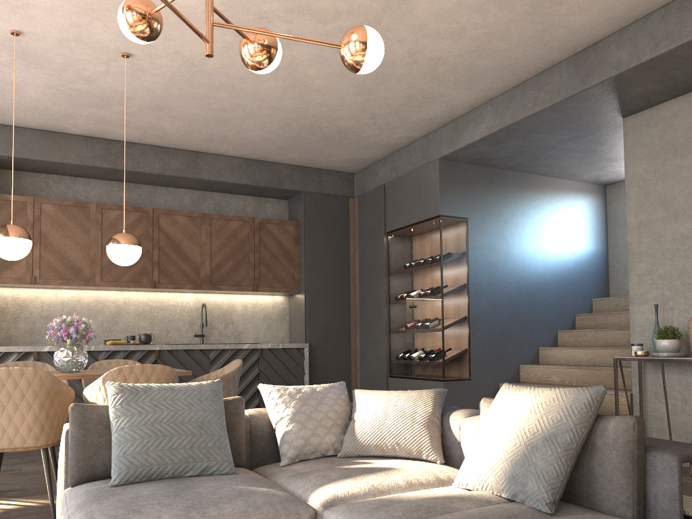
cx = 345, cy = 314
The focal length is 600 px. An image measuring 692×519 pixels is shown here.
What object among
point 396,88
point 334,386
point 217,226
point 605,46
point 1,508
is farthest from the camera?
point 217,226

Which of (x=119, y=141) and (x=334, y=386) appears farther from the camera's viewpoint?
(x=119, y=141)

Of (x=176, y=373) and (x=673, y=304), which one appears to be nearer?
(x=176, y=373)

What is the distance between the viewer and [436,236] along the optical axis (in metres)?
5.91

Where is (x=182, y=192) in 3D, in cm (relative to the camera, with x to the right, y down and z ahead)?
(-189, -141, 689)

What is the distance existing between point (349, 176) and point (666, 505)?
19.7 ft

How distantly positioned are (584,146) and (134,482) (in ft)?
16.3

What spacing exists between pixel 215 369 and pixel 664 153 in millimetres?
4618

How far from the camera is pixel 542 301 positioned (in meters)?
6.42

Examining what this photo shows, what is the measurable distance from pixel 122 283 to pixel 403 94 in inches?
134

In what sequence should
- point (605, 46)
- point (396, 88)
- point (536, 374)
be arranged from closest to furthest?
point (605, 46)
point (396, 88)
point (536, 374)

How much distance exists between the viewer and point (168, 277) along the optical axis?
6.43 meters

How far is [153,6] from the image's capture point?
2.59 m

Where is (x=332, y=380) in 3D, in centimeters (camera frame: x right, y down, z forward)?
(-16, 78, 710)

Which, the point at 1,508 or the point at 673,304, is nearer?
the point at 1,508

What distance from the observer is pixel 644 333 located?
4.68m

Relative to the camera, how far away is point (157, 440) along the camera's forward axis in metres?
2.50

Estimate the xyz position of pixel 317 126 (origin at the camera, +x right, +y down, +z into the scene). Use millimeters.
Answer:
(-273, -1825, 5808)

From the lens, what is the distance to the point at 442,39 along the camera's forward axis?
4167mm

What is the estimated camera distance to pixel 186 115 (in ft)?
18.0

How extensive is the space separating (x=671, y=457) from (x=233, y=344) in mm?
5074

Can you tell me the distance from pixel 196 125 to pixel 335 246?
2.21 metres

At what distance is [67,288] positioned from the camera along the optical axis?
628 centimetres
